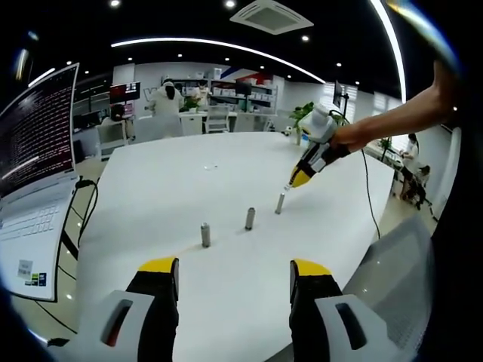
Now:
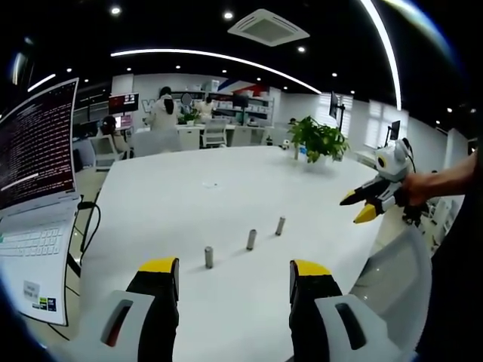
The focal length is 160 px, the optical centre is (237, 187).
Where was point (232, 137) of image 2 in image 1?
[234, 124]
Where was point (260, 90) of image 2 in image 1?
[264, 79]
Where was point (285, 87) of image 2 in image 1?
[289, 76]
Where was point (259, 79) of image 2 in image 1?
[262, 67]
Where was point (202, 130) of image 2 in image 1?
[205, 117]
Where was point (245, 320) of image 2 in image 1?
[242, 302]
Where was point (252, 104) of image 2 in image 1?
[255, 92]
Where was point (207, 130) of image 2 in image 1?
[210, 117]
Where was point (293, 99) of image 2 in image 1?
[297, 88]
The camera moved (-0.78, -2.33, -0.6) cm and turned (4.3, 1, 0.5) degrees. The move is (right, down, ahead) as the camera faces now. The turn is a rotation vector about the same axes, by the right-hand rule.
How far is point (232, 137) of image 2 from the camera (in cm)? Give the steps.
Same point in image 1: (234, 124)
Lens distortion: small
With the camera's turn undone = (234, 124) rotated by (-4.3, -1, -0.5) degrees = (231, 138)
Shift in x = 231 - 232 = -1 px, too small to triangulate
Estimated depth ≈ 332.4 cm
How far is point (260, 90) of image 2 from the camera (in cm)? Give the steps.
Same point in image 1: (264, 79)
Lens distortion: too large to triangulate
Estimated depth ≈ 602.6 cm
